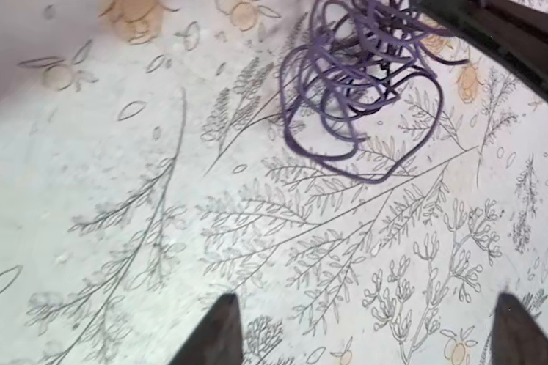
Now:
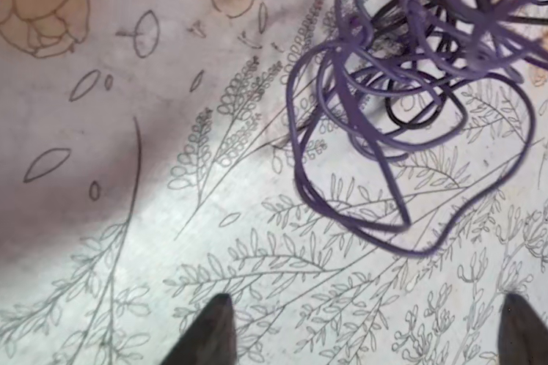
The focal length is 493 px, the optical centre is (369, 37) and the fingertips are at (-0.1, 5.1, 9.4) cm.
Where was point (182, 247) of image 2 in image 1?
[208, 183]
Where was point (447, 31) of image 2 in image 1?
[385, 41]
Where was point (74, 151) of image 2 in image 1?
[147, 105]
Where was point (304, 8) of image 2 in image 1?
[288, 28]
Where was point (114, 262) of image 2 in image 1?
[165, 185]
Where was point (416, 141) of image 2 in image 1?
[370, 126]
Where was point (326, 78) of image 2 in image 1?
[305, 76]
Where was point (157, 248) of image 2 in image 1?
[192, 180]
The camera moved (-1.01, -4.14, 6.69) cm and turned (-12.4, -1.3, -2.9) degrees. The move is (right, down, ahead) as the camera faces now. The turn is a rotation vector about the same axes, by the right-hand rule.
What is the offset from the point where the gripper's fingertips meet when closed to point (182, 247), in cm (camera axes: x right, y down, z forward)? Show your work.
In image 1: (208, 183)
Lens distortion: small
With the camera's turn undone = (208, 183) rotated by (12.4, 1.3, 2.9) degrees = (222, 64)
Disparity in y = 64 − 247 = -183 px
Pixels from centre = 64 − 37 = 27 px
Depth = (focal length × move down − pixels from centre × move ahead) / disparity = (493 × (-4.14) − 27 × 6.69) / (-183) = (-2041.02 − 180.63) / (-183) = -2221.65 / (-183) = 12.1 cm
Right of the camera ≈ -4.6 cm
Down from the camera ≈ 4.8 cm
Offset = (right, down, depth) − fingertips = (-4.6, 4.8, 12.1) − (-0.1, 5.1, 9.4) = (-4.5, -0.3, 2.7) cm
Is that point where the fingertips would close? no
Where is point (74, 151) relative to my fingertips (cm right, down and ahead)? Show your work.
In image 1: (147, 105)
Lens distortion: small
With the camera's turn undone = (147, 105) rotated by (12.4, 1.3, 2.9) degrees = (161, -13)
Disparity in y = -13 − 151 = -164 px
Pixels from centre = -13 − 37 = -50 px
Depth = (focal length × move down − pixels from centre × move ahead) / disparity = (493 × (-4.14) − (-50) × 6.69) / (-164) = (-2041.02 − (-334.5)) / (-164) = -1706.52 / (-164) = 10.4 cm
Right of the camera ≈ -6.2 cm
Down from the camera ≈ 2.2 cm
Offset = (right, down, depth) − fingertips = (-6.2, 2.2, 10.4) − (-0.1, 5.1, 9.4) = (-6.1, -2.9, 1.0) cm
Is that point where the fingertips would close? no
